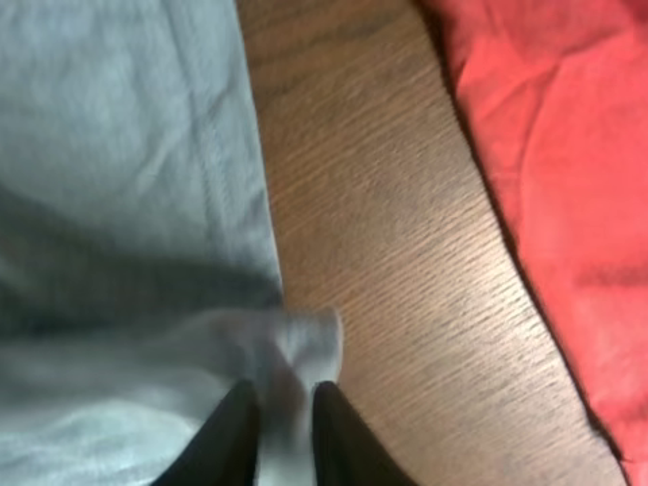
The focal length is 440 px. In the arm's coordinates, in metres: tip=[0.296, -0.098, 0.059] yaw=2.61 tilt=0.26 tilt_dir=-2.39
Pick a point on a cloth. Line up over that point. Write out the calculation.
Cloth: pixel (586, 76)
Spot straight below the gripper: (270, 305)
Gap right in the image: about 0.107 m
Gap up in the image: about 0.082 m
Image right, in the arm's axes = (cos(yaw), sin(yaw)) = (cos(2.61), sin(2.61)) = (-0.862, 0.507)
Image up, in the arm's axes = (-sin(yaw), cos(yaw)) = (-0.507, -0.862)
Move = gap right * image right + gap up * image up = 0.107 * (-0.862, 0.507) + 0.082 * (-0.507, -0.862) = (-0.134, -0.016) m
Goal = tip + move = (0.296, -0.098) + (-0.134, -0.016) = (0.162, -0.114) m
Distance to move = sqrt((-0.134)^2 + (-0.016)^2) = 0.135 m
Already lined up (within 0.02 m)? 0.135 >= 0.02, so no
